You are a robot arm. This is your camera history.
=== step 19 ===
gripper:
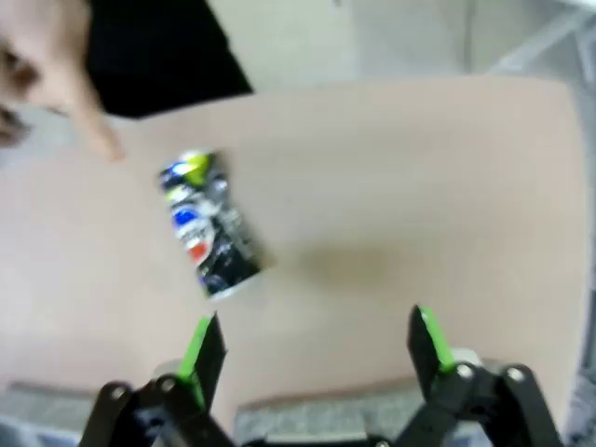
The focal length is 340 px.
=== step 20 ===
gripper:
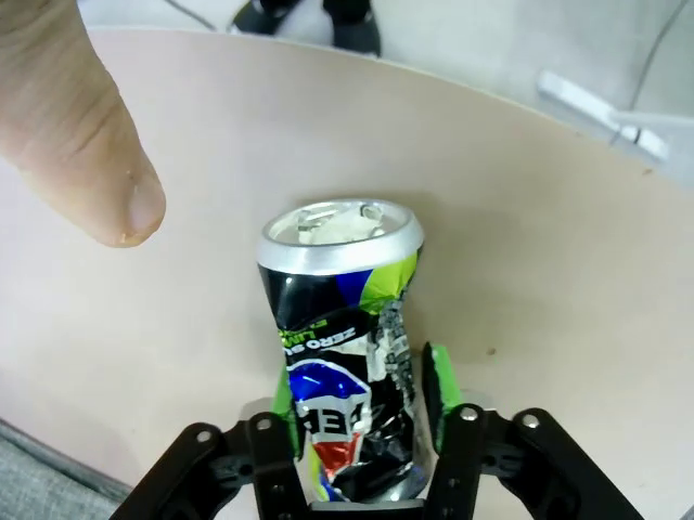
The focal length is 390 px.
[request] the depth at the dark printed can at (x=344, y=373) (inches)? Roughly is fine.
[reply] Depth: 4 inches.
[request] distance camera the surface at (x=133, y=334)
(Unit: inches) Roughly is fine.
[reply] Estimated at 6 inches.
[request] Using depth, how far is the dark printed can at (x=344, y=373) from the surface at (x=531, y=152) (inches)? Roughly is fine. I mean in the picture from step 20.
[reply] Best guess: 4 inches.
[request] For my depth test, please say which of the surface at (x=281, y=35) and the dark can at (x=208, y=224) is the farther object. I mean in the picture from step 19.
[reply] The surface at (x=281, y=35) lies farther out.
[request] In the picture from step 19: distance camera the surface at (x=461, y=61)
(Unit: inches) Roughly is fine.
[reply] It's roughly 42 inches from the lens.
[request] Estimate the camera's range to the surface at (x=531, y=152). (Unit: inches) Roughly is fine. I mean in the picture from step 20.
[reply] 5 inches from the camera.
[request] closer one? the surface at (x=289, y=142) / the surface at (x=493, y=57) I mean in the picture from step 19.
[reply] I'd say the surface at (x=289, y=142).
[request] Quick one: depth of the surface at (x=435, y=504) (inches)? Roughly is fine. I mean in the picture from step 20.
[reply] Somewhere near 3 inches.
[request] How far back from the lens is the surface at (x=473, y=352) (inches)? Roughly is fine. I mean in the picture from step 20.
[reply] Looks like 6 inches.
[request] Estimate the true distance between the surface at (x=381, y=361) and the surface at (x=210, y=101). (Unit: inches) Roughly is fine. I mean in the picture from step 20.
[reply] The distance is about 4 inches.
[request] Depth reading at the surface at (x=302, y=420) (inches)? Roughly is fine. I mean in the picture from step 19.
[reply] Its depth is about 10 inches.
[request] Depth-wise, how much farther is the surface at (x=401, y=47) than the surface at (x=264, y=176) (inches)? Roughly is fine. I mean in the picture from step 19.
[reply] Roughly 32 inches.
